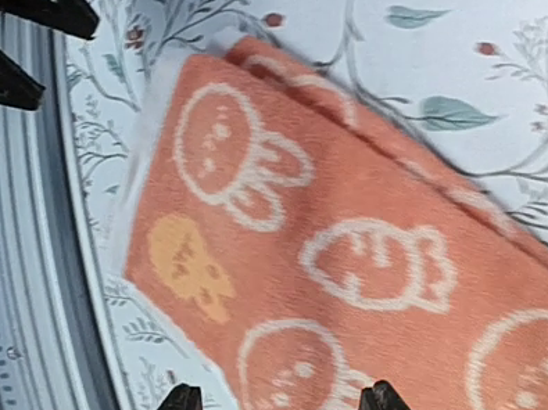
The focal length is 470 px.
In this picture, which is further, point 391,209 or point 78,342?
point 78,342

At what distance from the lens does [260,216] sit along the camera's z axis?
18.0 cm

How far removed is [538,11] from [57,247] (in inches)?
12.12

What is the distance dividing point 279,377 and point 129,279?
0.315 ft

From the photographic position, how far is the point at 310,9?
0.665 ft

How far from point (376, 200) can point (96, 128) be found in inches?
7.22

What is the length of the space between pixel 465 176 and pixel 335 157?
0.167 feet

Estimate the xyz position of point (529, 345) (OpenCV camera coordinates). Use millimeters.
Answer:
(87, 50, 142)

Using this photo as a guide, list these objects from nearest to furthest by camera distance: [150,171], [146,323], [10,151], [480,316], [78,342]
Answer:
[480,316] < [150,171] < [146,323] < [78,342] < [10,151]

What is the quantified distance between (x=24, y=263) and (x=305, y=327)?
0.232 meters

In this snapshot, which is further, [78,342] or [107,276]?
[78,342]

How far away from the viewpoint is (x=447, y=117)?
172mm

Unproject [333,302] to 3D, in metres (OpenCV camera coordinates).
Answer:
(0.023, 0.038, 0.182)

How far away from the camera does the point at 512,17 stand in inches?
6.23

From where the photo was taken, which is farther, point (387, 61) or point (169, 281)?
point (169, 281)

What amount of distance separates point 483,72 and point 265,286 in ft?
0.398

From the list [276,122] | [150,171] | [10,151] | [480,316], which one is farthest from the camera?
[10,151]

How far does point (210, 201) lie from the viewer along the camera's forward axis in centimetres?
19.6

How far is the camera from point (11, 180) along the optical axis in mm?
326

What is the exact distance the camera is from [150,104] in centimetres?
22.7

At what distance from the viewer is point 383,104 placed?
0.609 ft

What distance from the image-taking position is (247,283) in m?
0.195

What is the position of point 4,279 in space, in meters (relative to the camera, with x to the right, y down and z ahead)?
(-0.205, 0.060, 0.319)
